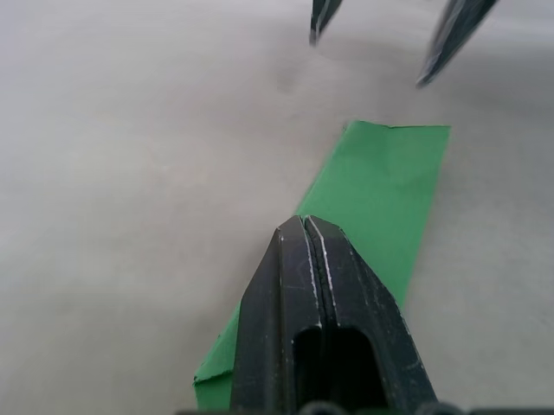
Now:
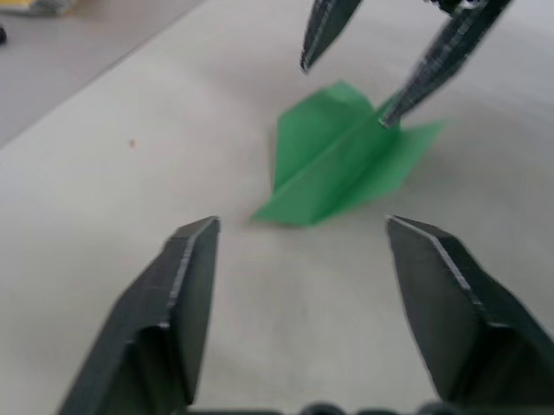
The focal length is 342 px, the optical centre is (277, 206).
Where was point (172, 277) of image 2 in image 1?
on the gripper
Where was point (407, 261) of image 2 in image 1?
on the gripper
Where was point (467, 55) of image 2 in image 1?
moved
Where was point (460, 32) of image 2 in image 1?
moved
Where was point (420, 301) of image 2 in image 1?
on the gripper
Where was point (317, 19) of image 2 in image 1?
moved
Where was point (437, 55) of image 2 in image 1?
moved
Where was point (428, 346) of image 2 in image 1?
on the gripper
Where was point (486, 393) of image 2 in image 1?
on the gripper
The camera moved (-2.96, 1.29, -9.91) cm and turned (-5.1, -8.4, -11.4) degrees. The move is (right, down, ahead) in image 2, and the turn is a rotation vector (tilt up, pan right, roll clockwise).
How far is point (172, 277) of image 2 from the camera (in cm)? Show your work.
Match in image 1: it moves with the camera, so can't triangulate
Estimated depth ≈ 6.5 cm
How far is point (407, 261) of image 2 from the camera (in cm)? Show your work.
Match in image 1: it moves with the camera, so can't triangulate
Estimated depth ≈ 8.7 cm
